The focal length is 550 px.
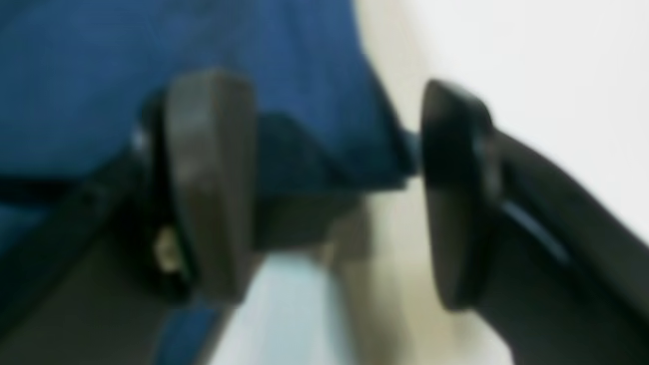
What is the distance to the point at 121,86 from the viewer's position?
13.6cm

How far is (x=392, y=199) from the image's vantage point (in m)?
0.131

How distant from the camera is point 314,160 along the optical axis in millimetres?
126

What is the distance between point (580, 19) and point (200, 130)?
0.104 metres

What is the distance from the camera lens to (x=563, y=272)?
6.8 cm

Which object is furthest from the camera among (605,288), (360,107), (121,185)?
(360,107)

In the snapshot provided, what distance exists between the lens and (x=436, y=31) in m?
0.139

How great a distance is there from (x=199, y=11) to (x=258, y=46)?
0.058ft

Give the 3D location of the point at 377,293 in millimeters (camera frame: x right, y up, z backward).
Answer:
(13, -27, -137)

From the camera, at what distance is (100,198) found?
83mm

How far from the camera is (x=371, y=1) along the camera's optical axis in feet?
0.459

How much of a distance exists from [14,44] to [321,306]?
0.103 meters

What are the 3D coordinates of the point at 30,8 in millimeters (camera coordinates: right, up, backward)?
(-76, 45, -140)

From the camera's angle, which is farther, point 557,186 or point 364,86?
point 364,86

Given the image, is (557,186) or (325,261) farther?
(325,261)

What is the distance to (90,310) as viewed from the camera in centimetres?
7.3

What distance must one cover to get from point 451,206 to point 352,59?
0.049 m

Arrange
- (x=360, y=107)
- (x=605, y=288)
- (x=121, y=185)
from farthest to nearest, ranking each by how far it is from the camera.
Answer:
(x=360, y=107), (x=121, y=185), (x=605, y=288)

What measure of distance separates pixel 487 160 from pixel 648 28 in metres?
0.084

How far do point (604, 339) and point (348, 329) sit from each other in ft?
0.266

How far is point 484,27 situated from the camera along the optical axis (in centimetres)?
13.8

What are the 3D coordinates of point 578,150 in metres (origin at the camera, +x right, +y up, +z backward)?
(0.063, 0.008, -0.134)
